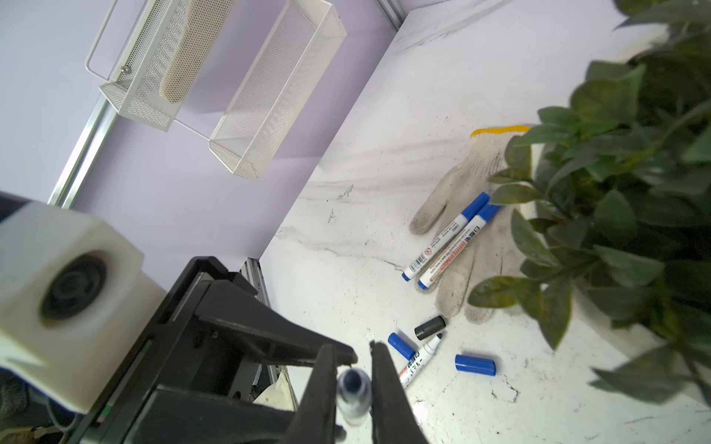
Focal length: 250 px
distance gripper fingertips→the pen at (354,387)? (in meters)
0.017 m
